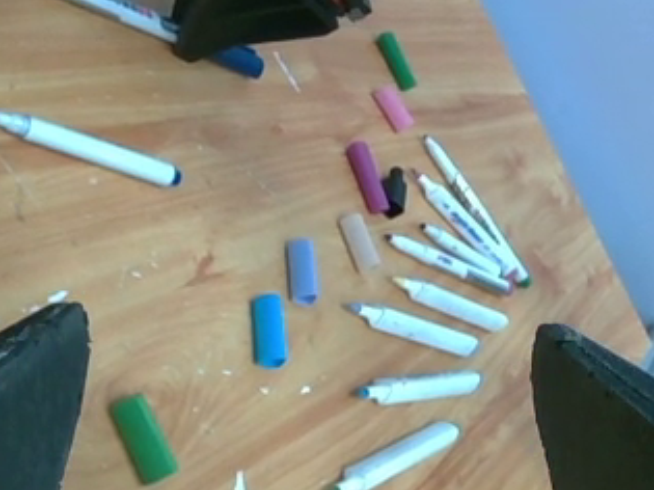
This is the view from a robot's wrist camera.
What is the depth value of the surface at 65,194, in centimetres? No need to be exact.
30 cm
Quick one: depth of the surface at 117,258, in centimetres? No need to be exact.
31 cm
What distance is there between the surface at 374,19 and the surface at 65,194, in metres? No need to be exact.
0.33 m
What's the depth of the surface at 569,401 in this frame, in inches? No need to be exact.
5 in
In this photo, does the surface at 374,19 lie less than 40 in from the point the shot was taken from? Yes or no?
yes
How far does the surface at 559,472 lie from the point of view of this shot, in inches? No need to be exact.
5 in
